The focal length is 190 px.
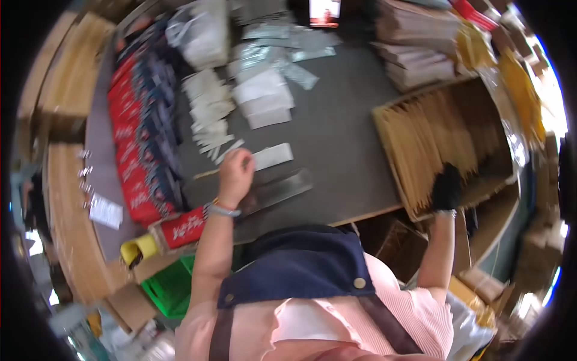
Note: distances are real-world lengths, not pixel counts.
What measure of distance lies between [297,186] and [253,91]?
24.4cm

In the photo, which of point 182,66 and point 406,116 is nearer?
point 406,116

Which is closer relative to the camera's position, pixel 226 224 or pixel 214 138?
pixel 226 224

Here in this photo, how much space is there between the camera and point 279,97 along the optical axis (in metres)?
0.406

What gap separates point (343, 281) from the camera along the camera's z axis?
0.210 m

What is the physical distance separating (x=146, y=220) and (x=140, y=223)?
52 millimetres

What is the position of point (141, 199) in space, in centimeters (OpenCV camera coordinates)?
(-47.3, 6.6, 44.1)

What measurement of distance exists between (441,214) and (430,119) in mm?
229

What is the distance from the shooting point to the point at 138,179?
42.7 centimetres

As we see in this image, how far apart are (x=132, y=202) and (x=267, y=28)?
0.690 meters

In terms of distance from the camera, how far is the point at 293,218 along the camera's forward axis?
0.443 meters

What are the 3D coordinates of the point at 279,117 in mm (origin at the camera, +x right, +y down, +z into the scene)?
(-25, -145, 423)

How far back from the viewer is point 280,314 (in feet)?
0.596

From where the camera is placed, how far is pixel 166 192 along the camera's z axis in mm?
435

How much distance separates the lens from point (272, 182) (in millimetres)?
447

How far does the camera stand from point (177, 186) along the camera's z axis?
17.72 inches

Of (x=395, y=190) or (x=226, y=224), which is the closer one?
(x=226, y=224)

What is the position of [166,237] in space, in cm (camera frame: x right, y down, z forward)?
(-37.8, 18.1, 45.1)

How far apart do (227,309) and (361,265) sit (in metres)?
0.196

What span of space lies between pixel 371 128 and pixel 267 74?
278 millimetres

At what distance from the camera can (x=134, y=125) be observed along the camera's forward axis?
399mm
